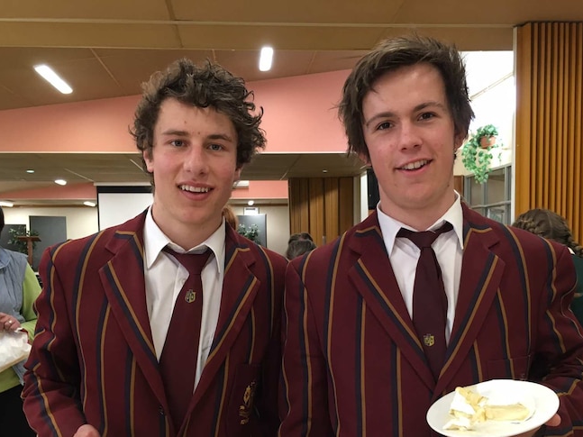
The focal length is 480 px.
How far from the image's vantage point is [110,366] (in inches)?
47.6

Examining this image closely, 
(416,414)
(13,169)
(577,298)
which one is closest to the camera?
(416,414)

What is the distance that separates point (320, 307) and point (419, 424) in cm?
35

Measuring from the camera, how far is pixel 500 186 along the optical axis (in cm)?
630

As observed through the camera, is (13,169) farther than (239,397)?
Yes

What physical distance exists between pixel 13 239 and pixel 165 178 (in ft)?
35.1

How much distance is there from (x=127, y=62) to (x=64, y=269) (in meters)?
4.51

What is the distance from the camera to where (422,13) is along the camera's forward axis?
124 inches

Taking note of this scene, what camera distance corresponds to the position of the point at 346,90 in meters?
1.36

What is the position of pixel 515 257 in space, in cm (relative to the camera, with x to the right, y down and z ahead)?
(55, 10, 118)

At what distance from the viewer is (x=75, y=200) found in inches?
524

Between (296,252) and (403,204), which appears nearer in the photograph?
(403,204)

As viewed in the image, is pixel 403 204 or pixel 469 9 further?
pixel 469 9

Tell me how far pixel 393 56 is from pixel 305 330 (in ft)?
2.42

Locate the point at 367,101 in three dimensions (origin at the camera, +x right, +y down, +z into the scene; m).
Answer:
(0.20, -0.31, 1.27)

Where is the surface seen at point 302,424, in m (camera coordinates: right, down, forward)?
(0.03, 0.52, 1.22)

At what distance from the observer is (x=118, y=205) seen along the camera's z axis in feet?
35.2

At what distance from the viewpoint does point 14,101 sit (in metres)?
6.17

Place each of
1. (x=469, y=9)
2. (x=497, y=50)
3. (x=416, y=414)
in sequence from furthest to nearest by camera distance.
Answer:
(x=497, y=50) → (x=469, y=9) → (x=416, y=414)

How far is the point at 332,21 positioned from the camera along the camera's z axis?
324 centimetres

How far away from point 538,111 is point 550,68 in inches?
11.6

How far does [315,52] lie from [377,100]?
16.1 ft

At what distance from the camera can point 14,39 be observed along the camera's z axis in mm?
3459
